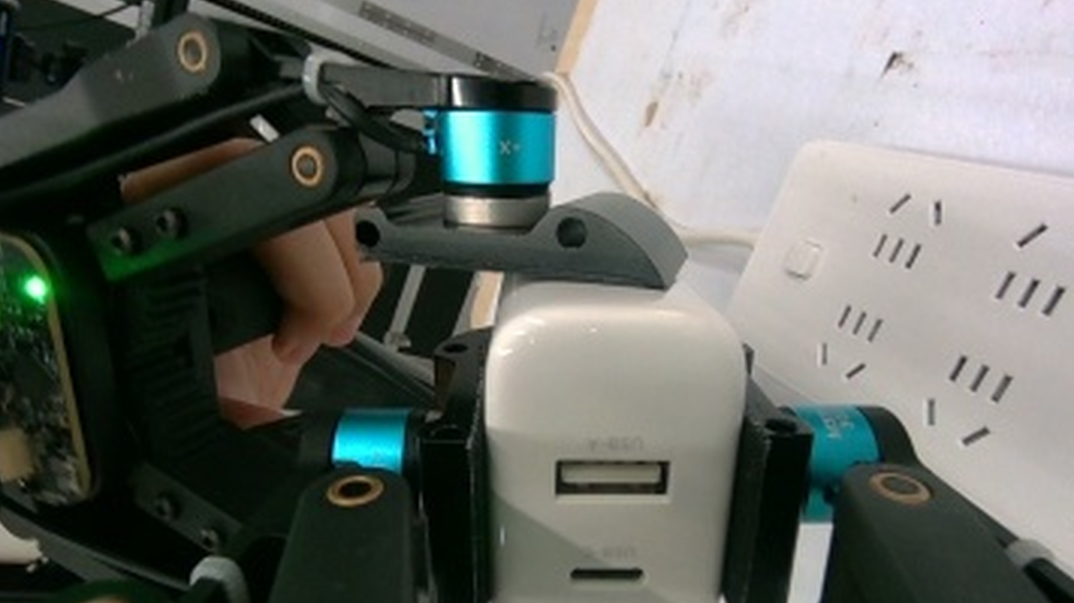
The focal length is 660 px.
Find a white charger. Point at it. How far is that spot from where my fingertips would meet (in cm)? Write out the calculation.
Where the fingertips would meet: at (569, 381), depth ≈ 11.2 cm
White charger: at (586, 411), depth ≈ 9.4 cm
Forward = object depth − fingertip depth = 9.4 − 11.2 = -1.8 cm
Right of the fingertips ≈ 0.1 cm
Down from the fingertips ≈ 0.3 cm
Total distance = √(forward² + right² + down²) = √((-1.8)² + 0.1² + 0.3²) = 1.8 cm
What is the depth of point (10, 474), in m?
0.094
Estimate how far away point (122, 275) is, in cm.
8.7
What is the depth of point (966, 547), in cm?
7.7
